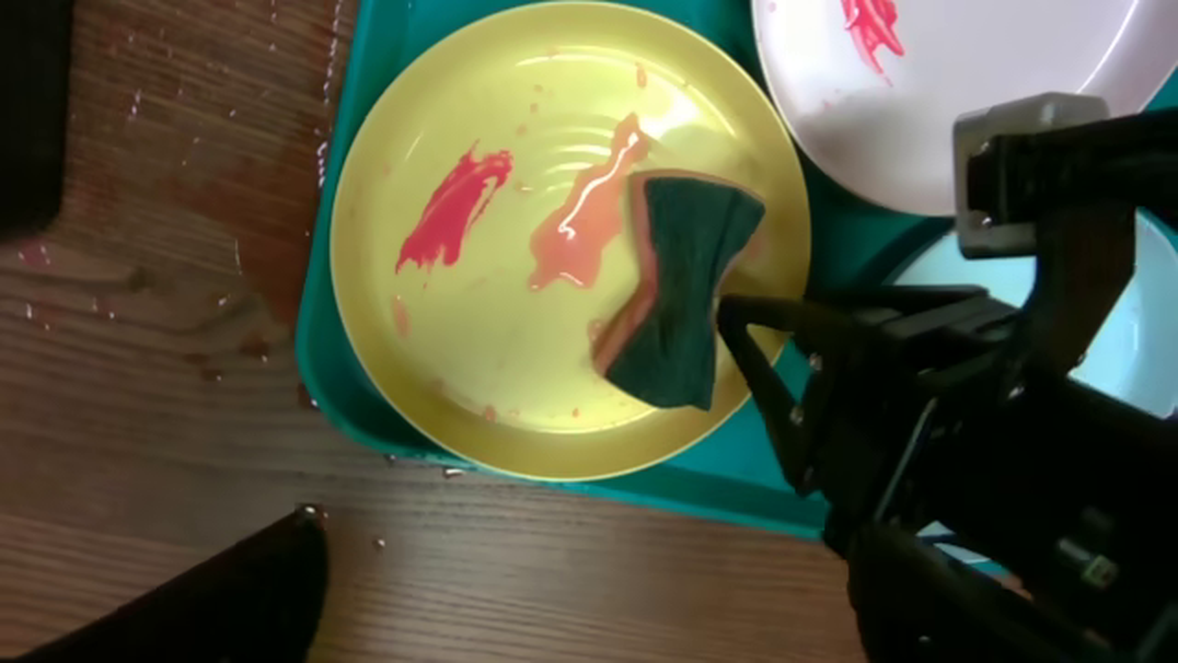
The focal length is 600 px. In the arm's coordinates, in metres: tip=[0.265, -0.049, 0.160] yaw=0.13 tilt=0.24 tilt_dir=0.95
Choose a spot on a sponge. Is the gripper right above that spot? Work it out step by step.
Sponge: pixel (696, 214)
Where the gripper would land: (523, 306)
Gap right in the image: about 0.066 m
Gap up in the image: about 0.039 m
Image right, in the arm's axes = (cos(yaw), sin(yaw)) = (cos(0.13), sin(0.13)) = (0.992, 0.130)
Image up, in the arm's axes = (-sin(yaw), cos(yaw)) = (-0.130, 0.992)
Move = gap right * image right + gap up * image up = 0.066 * (0.992, 0.130) + 0.039 * (-0.130, 0.992) = (0.060, 0.047) m
New position = tip + move = (0.265, -0.049) + (0.060, 0.047) = (0.325, -0.002) m
Length of the move = sqrt(0.060^2 + 0.047^2) = 0.076 m
Lined up (within 0.02 m)? 0.076 >= 0.02, so no
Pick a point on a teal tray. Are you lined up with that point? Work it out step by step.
Teal tray: pixel (722, 481)
Where the gripper would land: (523, 306)
Gap right in the image: about 0.097 m
Gap up in the image: about -0.093 m
Image right, in the arm's axes = (cos(yaw), sin(yaw)) = (cos(0.13), sin(0.13)) = (0.992, 0.130)
Image up, in the arm's axes = (-sin(yaw), cos(yaw)) = (-0.130, 0.992)
Move = gap right * image right + gap up * image up = 0.097 * (0.992, 0.130) + (-0.093) * (-0.130, 0.992) = (0.108, -0.080) m
New position = tip + move = (0.265, -0.049) + (0.108, -0.080) = (0.373, -0.129) m
Length of the move = sqrt(0.108^2 + (-0.080)^2) = 0.134 m
Lined up (within 0.02 m)? 0.134 >= 0.02, so no
